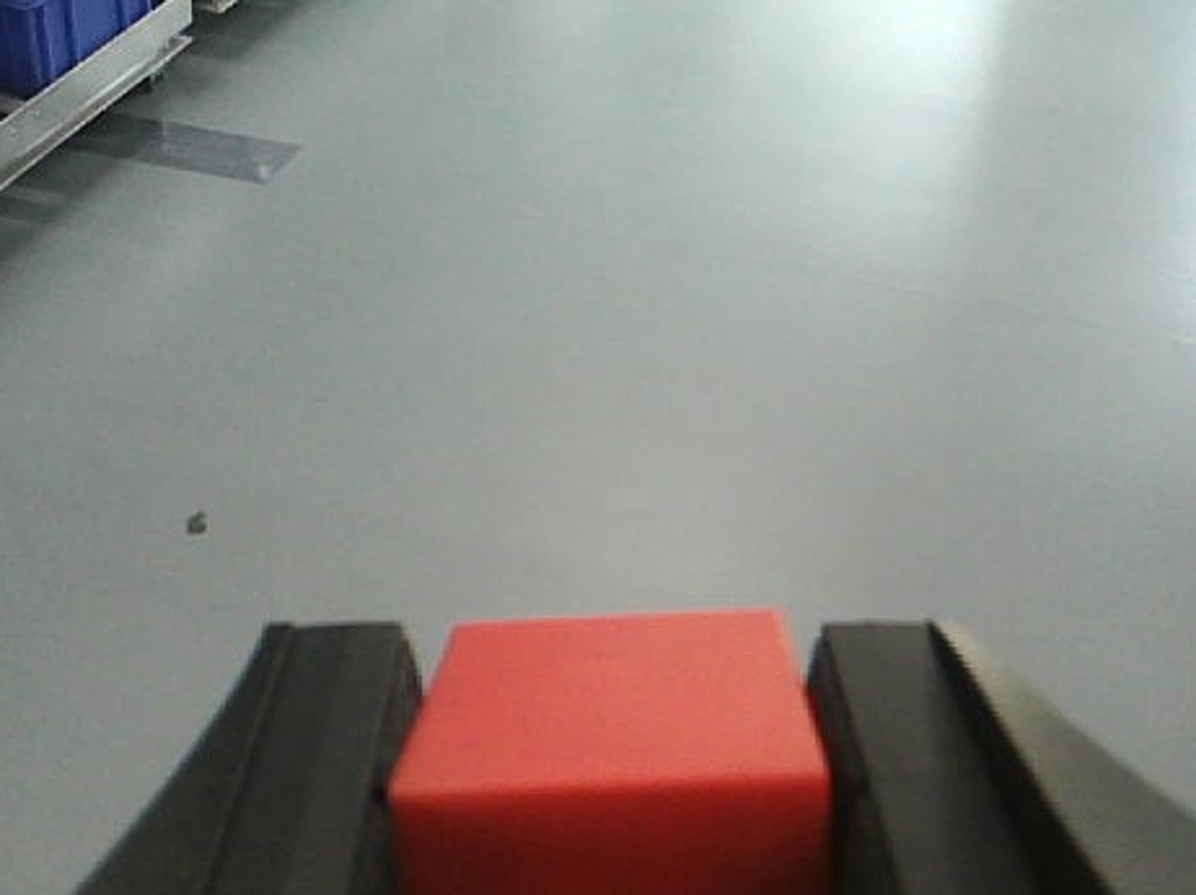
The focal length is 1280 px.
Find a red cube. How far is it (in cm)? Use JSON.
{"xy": [614, 779], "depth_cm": 10.2}
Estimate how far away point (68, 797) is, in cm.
125.5
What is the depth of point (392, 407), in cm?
169.9
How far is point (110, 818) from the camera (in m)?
1.233
